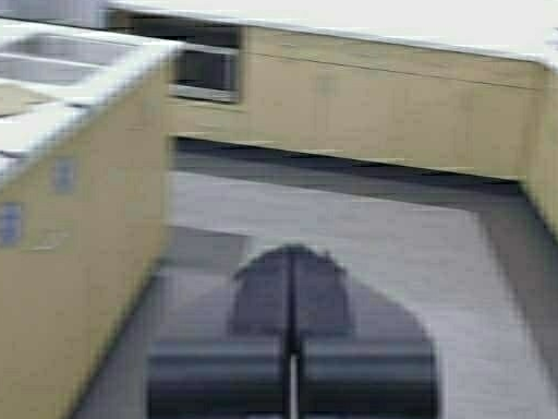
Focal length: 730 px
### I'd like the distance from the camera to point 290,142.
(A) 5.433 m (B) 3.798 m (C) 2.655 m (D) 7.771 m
B

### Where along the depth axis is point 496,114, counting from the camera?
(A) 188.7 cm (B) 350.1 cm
B

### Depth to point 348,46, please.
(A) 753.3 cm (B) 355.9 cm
B

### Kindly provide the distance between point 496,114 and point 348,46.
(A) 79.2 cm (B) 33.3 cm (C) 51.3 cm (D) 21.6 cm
A

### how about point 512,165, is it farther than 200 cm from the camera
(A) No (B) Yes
B

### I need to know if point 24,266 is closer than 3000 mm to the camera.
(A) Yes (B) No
A

